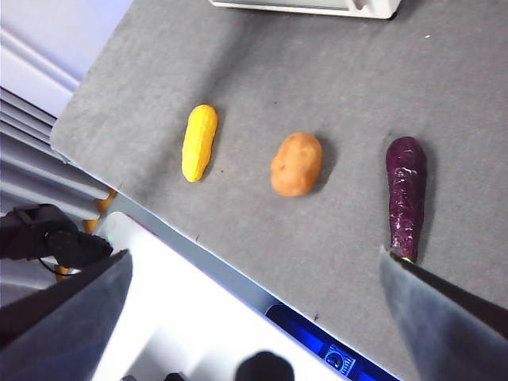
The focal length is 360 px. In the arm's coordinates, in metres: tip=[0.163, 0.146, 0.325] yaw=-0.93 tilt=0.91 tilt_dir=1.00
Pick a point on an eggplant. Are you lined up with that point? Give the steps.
Eggplant: pixel (406, 194)
Spot straight below the gripper: (377, 333)
Error right in the image ~ 0.055 m
Error up in the image ~ 0.136 m
Image right, in the arm's axes = (cos(yaw), sin(yaw)) = (cos(-0.93), sin(-0.93)) = (0.598, -0.802)
Image up, in the arm's axes = (-sin(yaw), cos(yaw)) = (0.802, 0.598)
Move = error right * image right + error up * image up = 0.055 * (0.598, -0.802) + 0.136 * (0.802, 0.598) = (0.142, 0.037) m
Goal = tip + move = (0.163, 0.146) + (0.142, 0.037) = (0.305, 0.183) m
Length of the move = sqrt(0.142**2 + 0.037**2) = 0.147 m
Lined up (within 0.02 m)? 0.147 >= 0.02, so no
